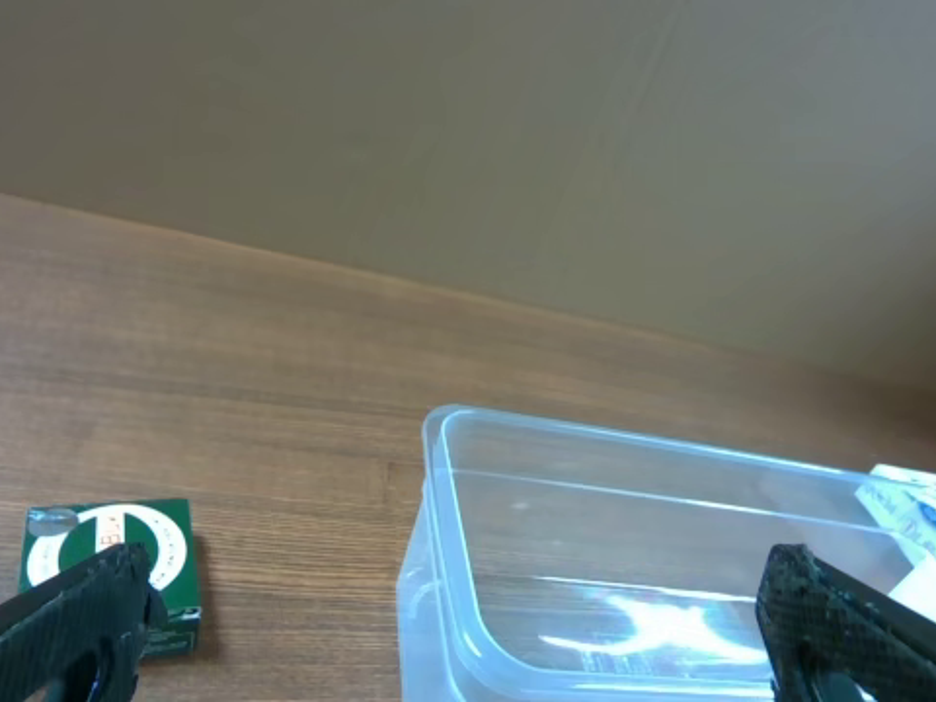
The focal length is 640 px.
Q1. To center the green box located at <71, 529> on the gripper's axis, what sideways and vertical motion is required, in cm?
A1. 15.8 left, then 10.5 down

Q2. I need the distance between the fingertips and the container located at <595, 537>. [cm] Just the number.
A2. 26.2

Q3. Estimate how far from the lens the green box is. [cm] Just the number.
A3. 25.5

